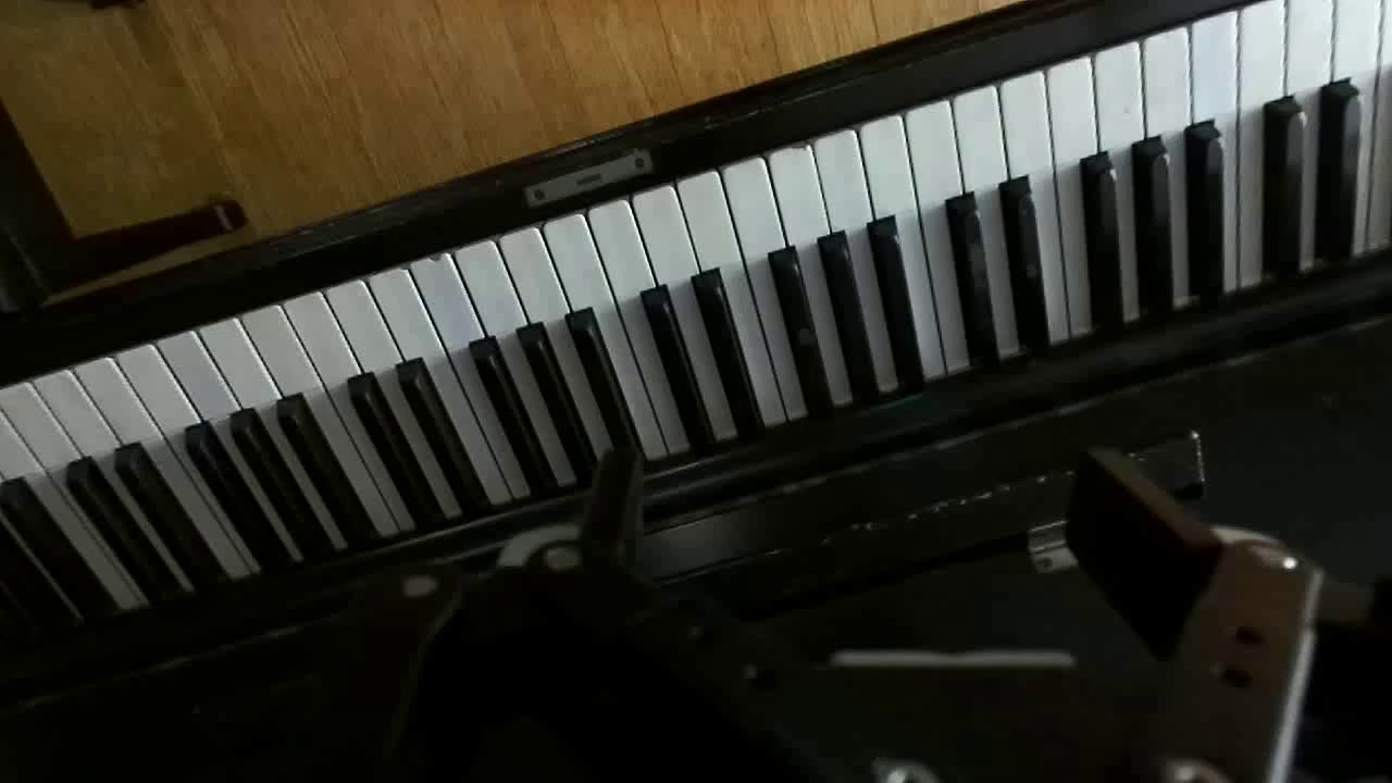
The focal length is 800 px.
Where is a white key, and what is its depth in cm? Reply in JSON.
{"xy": [703, 191], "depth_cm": 40.0}
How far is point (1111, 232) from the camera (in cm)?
41.4
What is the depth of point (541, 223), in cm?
41.7
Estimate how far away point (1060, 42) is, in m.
0.390
